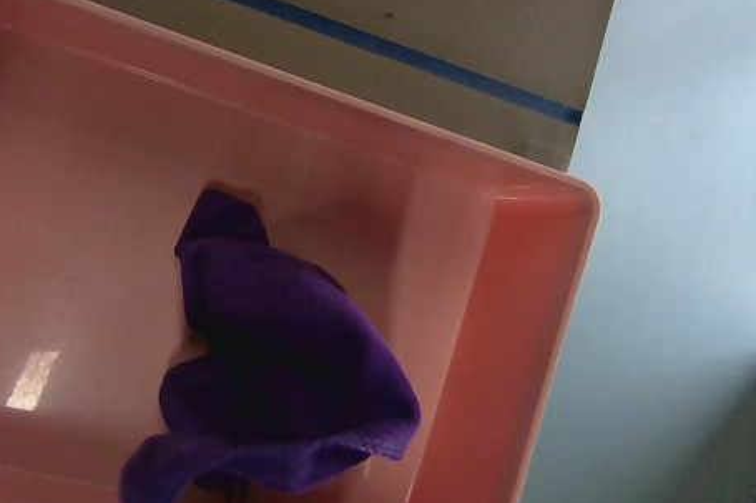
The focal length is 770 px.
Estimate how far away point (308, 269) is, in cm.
42.9
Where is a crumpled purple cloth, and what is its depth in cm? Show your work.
Position in the image: (283, 389)
Edge pixels: (180, 363), (420, 420)
Size in pixels = √((420 - 180)² + (420 - 363)²) = 247 px
True size ≈ 14.2 cm
Distance = focal length · true size / size in pixels = 770 · 14.2 / 247 = 44.3 cm
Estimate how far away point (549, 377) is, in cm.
38.2
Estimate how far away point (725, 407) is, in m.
1.44
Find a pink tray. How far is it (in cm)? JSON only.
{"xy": [535, 279], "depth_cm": 41.8}
